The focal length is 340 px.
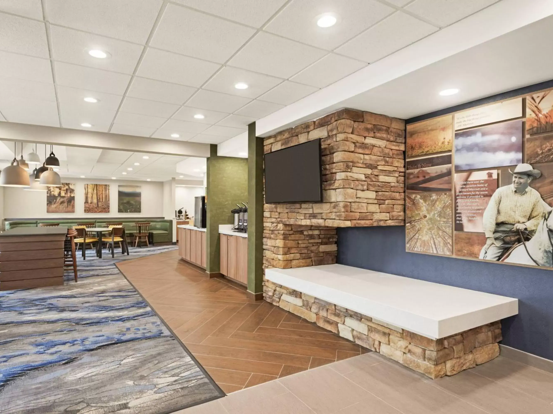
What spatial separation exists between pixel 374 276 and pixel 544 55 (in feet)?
7.53

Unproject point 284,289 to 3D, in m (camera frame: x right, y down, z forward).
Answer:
(0.09, 1.01, 4.17)

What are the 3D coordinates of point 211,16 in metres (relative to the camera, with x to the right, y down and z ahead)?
(-0.40, -1.17, 2.06)

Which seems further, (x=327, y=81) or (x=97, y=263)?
(x=97, y=263)

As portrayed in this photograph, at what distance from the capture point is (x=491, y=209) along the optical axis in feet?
9.60

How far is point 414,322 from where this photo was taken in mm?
2368

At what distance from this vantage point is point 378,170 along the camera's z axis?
349 centimetres

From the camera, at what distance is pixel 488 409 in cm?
214

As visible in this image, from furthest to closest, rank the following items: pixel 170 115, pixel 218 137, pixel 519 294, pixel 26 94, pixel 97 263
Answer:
pixel 97 263 > pixel 218 137 > pixel 170 115 > pixel 26 94 > pixel 519 294

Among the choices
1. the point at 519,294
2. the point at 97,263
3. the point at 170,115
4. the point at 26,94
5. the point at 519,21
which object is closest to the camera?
the point at 519,21

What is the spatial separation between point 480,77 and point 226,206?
14.5 feet

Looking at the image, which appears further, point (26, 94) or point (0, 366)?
point (26, 94)

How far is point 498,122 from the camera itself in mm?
2892

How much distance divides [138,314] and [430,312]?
126 inches

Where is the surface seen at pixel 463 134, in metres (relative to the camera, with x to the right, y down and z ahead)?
(1.69, -0.65, 3.12)

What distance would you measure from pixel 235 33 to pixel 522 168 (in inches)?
95.6

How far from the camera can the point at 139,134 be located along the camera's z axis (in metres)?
5.25

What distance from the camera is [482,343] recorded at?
109 inches

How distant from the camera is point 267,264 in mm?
4514

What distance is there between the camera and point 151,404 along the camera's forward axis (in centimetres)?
211

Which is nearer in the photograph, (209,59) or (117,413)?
(117,413)

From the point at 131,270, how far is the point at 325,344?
502cm

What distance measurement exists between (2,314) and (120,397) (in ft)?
9.13
